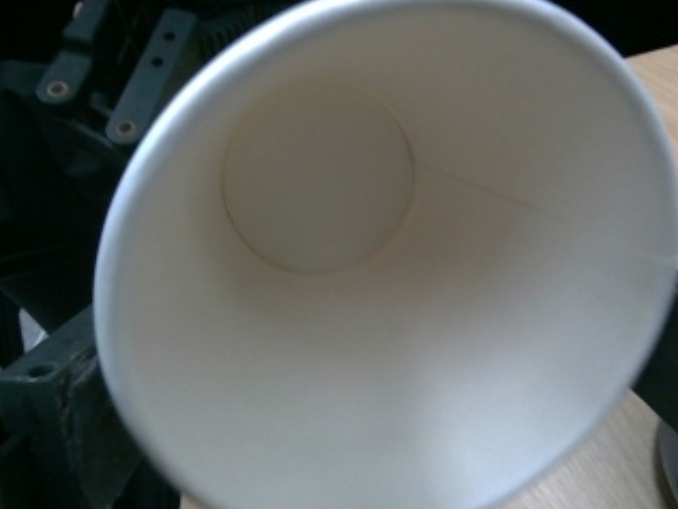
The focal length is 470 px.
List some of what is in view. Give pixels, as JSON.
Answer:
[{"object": "cup", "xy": [344, 263]}]

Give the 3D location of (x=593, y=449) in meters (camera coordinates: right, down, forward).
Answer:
(0.101, 0.078, 0.179)

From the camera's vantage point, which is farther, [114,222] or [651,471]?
[651,471]

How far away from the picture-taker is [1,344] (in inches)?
41.97

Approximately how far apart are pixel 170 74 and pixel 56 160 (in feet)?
0.720

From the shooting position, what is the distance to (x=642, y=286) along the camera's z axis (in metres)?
0.070

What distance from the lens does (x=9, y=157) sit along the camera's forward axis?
1.006 feet

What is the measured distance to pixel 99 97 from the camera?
0.139 meters

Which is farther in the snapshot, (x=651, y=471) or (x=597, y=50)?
(x=651, y=471)

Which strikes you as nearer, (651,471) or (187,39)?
(187,39)

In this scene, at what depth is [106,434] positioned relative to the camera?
2.43 inches

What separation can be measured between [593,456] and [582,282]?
13.8 cm

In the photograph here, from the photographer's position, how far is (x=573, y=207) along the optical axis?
7.4 centimetres

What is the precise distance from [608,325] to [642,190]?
2.4 cm

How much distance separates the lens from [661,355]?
0.237ft

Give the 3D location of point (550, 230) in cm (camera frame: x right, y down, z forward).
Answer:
(3.7, -0.4, 8.0)

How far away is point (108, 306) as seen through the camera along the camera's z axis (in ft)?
0.171
